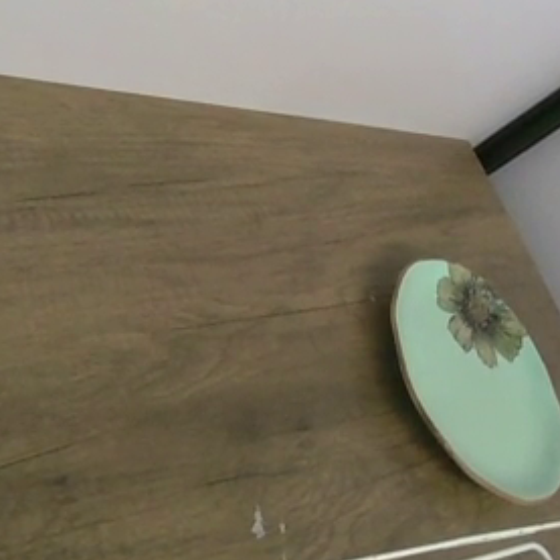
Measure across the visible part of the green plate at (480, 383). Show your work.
Physical size ≈ 19.6 cm
Opposite edges: (418, 262), (538, 501)
Size in pixels = √((538 − 418)² + (501 − 262)²) = 267 px
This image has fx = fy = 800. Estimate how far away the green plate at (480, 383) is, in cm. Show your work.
Distance = focal length × physical size / size in pixels = 800 × 19.6 / 267 = 58.7 cm
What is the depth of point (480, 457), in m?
0.566
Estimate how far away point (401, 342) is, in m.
0.553
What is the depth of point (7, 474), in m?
0.346
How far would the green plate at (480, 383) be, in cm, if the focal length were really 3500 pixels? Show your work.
Distance = focal length × physical size / size in pixels = 3500 × 19.6 / 267 = 256.9 cm
